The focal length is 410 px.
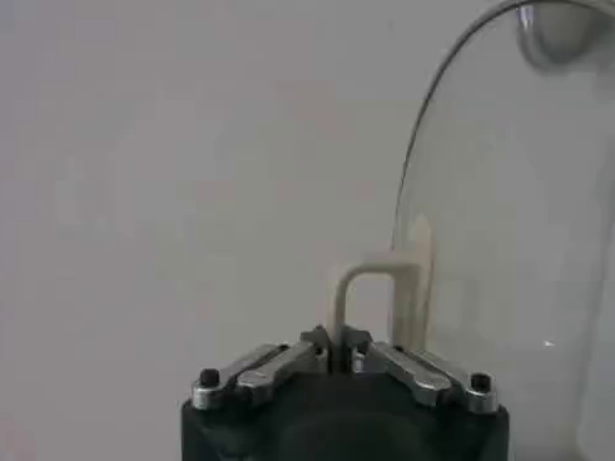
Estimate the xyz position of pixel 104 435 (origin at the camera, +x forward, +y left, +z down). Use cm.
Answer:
(66.4, 32.6, 33.0)

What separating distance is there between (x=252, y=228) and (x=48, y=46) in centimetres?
39.1

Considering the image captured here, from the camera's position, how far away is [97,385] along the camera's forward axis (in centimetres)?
65.4

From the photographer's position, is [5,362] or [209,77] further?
[5,362]

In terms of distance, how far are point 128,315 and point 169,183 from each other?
0.213 meters

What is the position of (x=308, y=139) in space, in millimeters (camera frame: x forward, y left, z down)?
(561, -2, -123)

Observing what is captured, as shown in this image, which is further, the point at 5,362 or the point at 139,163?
the point at 5,362

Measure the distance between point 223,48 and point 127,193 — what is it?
0.817ft

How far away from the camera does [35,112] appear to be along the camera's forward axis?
1.999ft

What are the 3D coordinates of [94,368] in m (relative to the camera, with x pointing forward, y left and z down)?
(0.651, 0.335, 0.218)

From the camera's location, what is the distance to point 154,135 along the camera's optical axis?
1.932 feet

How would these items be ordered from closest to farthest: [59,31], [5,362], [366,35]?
[366,35] < [59,31] < [5,362]

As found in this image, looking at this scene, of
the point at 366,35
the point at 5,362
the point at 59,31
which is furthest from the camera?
the point at 5,362

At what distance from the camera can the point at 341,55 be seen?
1.774 feet

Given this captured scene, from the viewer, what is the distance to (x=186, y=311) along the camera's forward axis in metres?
0.615

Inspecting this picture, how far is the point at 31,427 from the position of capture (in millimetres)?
682

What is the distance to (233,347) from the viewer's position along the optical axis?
61.4 cm

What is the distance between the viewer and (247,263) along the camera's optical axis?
594mm

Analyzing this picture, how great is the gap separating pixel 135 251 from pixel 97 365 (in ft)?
0.651

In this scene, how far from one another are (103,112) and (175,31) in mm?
155

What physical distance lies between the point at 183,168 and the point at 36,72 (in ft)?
0.848

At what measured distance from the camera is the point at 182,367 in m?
0.626
